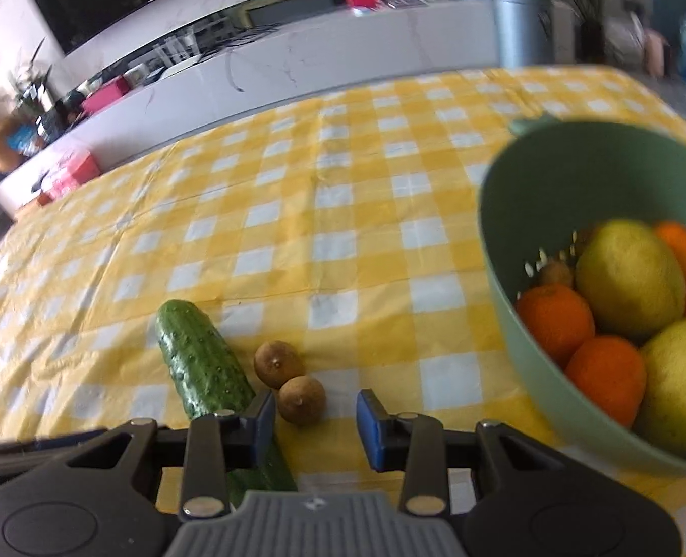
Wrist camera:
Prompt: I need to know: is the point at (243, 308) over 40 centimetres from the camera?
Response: no

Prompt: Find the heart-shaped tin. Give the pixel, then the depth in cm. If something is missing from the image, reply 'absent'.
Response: absent

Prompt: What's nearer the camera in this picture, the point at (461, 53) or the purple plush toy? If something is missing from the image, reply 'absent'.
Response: absent

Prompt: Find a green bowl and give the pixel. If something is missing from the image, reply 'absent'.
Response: (513, 251)

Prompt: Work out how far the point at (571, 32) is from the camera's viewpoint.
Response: The image puts the point at (571, 32) at a depth of 119 centimetres.

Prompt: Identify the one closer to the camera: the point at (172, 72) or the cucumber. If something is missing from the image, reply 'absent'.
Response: For the point at (172, 72) versus the cucumber, closer to the camera is the cucumber.

